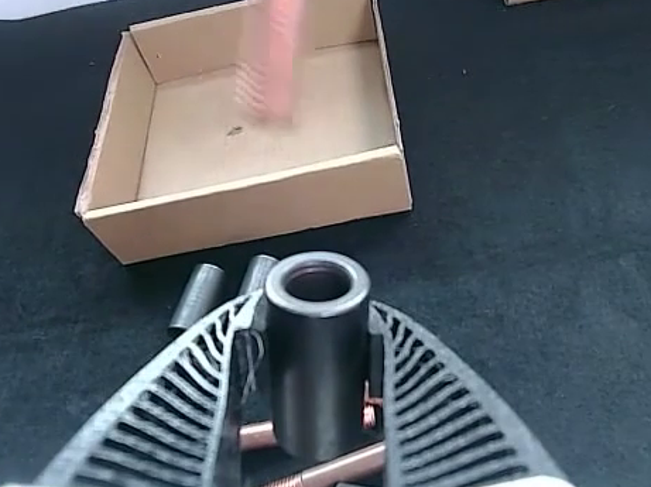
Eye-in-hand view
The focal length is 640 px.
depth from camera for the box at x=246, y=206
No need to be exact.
30 centimeters
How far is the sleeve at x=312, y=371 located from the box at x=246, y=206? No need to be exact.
19 centimeters
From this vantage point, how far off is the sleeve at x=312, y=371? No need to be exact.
12 centimeters
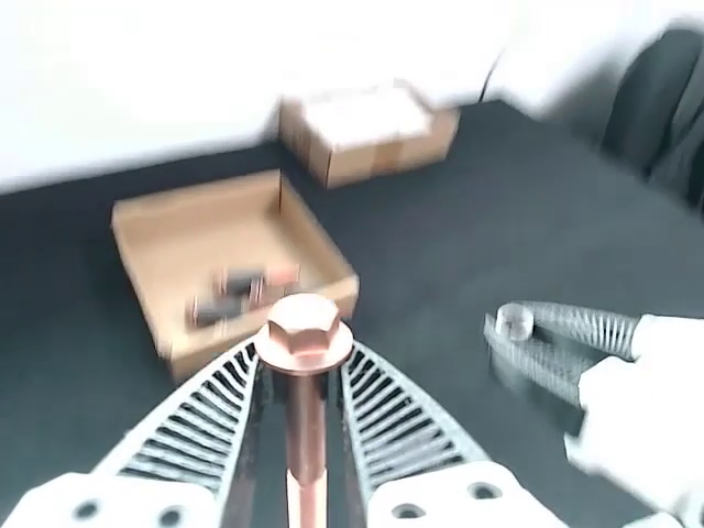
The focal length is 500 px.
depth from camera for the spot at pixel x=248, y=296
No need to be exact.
44 centimeters
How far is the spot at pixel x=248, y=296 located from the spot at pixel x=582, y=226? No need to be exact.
46 centimeters
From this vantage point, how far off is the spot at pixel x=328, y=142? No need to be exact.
58 centimeters
